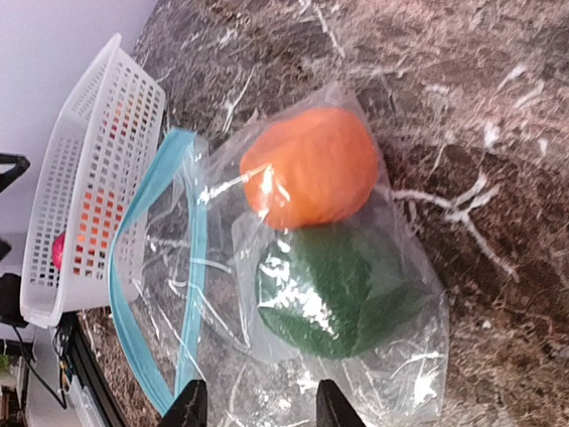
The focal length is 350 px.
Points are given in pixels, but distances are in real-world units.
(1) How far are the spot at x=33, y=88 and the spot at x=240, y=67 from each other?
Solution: 21.6 inches.
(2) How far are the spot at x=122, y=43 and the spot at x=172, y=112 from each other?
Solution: 17.0 inches.
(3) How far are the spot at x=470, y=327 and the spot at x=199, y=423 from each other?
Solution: 5.4 inches.
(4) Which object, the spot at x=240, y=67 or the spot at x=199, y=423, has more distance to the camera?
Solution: The spot at x=240, y=67.
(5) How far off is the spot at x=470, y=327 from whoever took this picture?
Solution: 5.9 inches.
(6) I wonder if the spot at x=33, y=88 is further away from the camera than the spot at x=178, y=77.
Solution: Yes.
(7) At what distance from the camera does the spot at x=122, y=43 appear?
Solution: 26.3 inches.
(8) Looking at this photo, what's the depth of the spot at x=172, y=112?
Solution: 16.2 inches.
